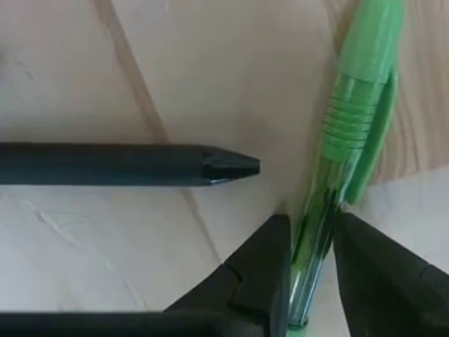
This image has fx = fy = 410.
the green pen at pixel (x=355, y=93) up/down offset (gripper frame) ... up by 0.038 metres
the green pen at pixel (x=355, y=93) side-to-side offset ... right by 0.007 metres
